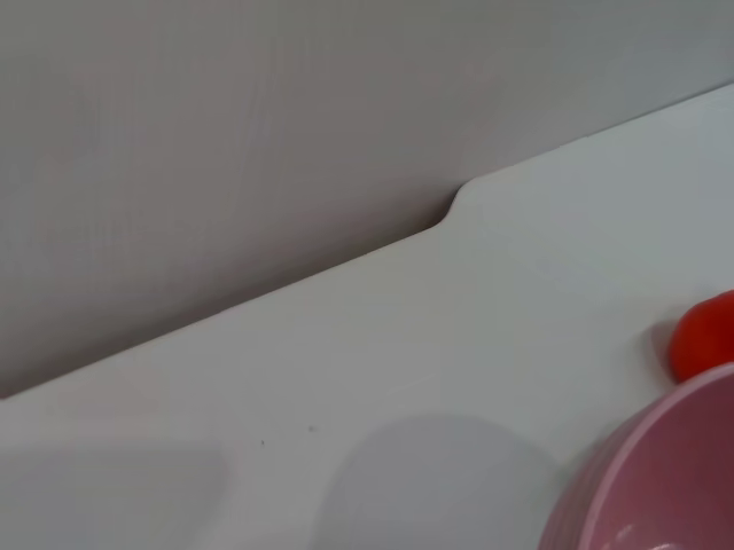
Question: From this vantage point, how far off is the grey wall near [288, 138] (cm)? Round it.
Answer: 33 centimetres.

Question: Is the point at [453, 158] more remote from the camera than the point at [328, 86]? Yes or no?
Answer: Yes.

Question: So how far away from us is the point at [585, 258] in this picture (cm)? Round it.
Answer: 46 centimetres.

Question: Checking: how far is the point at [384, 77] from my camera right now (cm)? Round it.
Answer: 34 centimetres.

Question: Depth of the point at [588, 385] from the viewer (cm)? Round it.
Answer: 39 centimetres.

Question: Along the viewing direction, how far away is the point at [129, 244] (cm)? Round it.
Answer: 32 centimetres.

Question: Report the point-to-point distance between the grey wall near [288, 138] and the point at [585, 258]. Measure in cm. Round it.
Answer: 23 centimetres.

